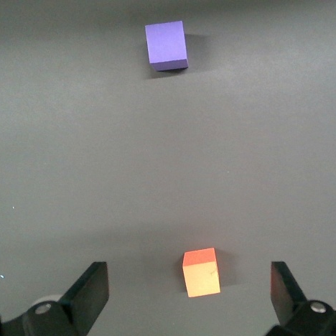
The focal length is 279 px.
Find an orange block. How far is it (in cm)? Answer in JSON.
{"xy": [201, 273], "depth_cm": 50.6}
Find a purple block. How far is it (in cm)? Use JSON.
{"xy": [166, 44], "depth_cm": 45.2}
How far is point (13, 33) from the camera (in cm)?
50.2
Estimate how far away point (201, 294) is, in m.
0.510
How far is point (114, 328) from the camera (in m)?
0.588
